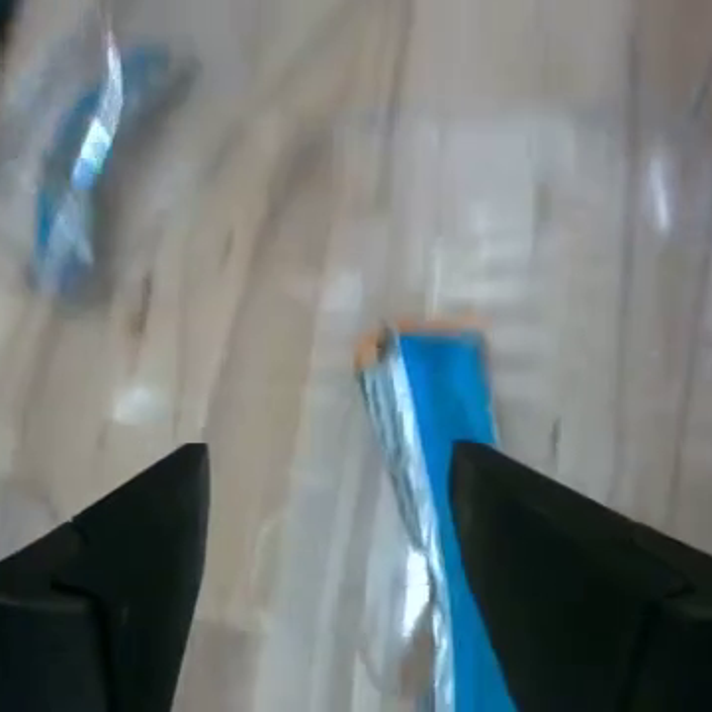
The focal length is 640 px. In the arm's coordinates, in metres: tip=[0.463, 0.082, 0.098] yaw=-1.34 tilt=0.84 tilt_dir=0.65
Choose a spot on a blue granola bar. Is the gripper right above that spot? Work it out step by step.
Blue granola bar: at (434, 459)
Spot straight below the gripper: (442, 539)
Gap right in the picture ≈ 0.000 m
Gap up in the picture ≈ 0.023 m
Picture right, in the arm's axes = (cos(yaw), sin(yaw)) = (cos(-1.34), sin(-1.34)) = (0.229, -0.973)
Picture up, in the arm's axes = (-sin(yaw), cos(yaw)) = (0.973, 0.229)
Move = gap right × picture right + gap up × picture up = 0.000 × (0.229, -0.973) + 0.023 × (0.973, 0.229) = (0.022, 0.005) m
Target = tip + move = (0.463, 0.082) + (0.022, 0.005) = (0.485, 0.087) m
Distance to move = √(0.022² + 0.005²) = 0.023 m
Lined up (within 0.02 m)? 0.023 ≥ 0.02, so no
